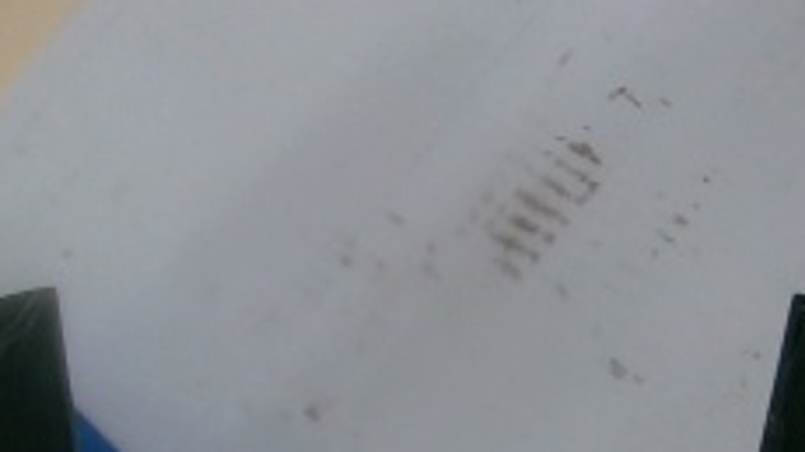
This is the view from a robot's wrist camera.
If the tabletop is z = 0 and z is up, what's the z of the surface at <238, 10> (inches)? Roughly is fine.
~0 inches.
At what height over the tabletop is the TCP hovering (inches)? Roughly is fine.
~10 inches.
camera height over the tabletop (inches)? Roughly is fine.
~14 inches.
